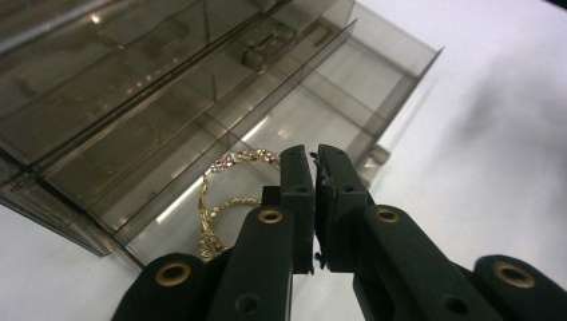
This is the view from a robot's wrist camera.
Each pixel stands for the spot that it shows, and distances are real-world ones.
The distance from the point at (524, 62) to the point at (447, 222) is 196 mm.
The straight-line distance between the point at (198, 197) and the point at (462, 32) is 279 mm.
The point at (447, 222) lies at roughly 170 mm from the camera.
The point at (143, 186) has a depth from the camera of 152 mm.
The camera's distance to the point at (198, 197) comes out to 155 mm.
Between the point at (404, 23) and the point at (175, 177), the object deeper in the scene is the point at (404, 23).
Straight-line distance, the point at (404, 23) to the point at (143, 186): 257 mm.
